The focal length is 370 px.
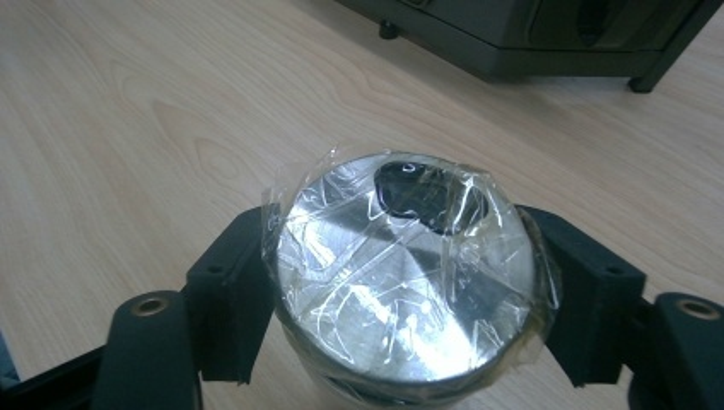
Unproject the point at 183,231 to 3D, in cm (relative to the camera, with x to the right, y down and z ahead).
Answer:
(-11.3, 1.7, 23.5)

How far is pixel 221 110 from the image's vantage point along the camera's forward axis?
0.304 m

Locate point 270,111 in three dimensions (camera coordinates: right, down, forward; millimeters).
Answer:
(-74, -75, 301)

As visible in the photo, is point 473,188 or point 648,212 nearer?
point 473,188

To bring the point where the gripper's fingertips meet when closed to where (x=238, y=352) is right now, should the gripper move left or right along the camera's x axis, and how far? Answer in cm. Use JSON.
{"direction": "left", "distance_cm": 3.3}

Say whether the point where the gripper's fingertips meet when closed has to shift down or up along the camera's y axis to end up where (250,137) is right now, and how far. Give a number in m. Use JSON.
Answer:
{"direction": "up", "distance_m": 0.058}

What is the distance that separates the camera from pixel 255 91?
1.043 feet

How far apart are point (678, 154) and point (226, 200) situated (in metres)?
0.320

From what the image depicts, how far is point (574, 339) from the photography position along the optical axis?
0.077 meters

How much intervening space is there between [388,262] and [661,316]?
4.8 cm

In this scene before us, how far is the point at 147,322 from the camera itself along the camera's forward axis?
6.0 centimetres

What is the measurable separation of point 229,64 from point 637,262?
35.2 cm

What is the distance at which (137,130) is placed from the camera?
292 mm

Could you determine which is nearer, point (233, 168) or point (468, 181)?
point (468, 181)

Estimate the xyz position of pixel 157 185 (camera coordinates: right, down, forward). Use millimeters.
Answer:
(-142, -13, 257)

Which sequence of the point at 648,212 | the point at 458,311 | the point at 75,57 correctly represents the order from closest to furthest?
1. the point at 458,311
2. the point at 648,212
3. the point at 75,57

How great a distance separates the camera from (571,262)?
0.077 meters

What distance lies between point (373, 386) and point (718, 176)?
0.307 m

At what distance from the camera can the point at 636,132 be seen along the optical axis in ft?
0.916

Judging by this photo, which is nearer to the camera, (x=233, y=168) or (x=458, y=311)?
(x=458, y=311)

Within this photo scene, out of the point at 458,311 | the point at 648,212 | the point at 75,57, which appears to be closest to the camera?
the point at 458,311

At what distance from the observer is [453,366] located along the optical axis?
0.069 meters

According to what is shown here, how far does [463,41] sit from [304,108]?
0.454ft

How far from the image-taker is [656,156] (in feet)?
0.868

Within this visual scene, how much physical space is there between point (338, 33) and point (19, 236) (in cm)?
30.5

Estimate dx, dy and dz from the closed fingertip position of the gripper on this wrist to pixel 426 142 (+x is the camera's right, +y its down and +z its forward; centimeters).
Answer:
(3.9, -5.3, 16.4)

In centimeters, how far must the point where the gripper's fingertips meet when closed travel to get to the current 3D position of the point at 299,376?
11.1
